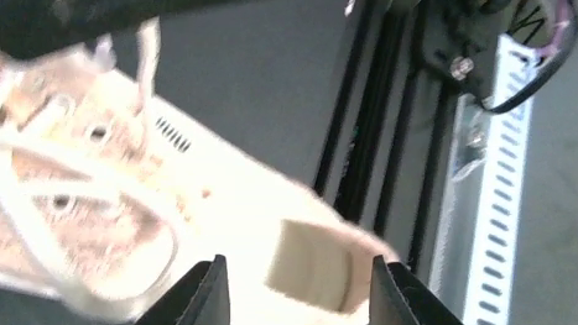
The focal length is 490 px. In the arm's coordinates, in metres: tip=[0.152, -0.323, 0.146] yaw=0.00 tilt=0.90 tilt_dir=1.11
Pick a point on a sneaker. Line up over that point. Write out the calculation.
Sneaker: pixel (53, 181)
Spot straight below the gripper: (141, 283)
Offset right in the image ≈ -0.044 m
Offset up in the image ≈ 0.031 m
Image right, in the arm's axes = (cos(yaw), sin(yaw)) = (cos(0.00), sin(0.00)) = (1.000, 0.000)
Image up, in the arm's axes = (-sin(yaw), cos(yaw)) = (0.000, 1.000)
Move = offset right * image right + offset up * image up = -0.044 * (1.000, 0.000) + 0.031 * (0.000, 1.000) = (-0.044, 0.031) m
New position = tip + move = (0.152, -0.323) + (-0.044, 0.031) = (0.108, -0.292) m
Length of the move = sqrt((-0.044)^2 + 0.031^2) = 0.054 m
Lined up already (within 0.02 m)? 0.054 >= 0.02, so no
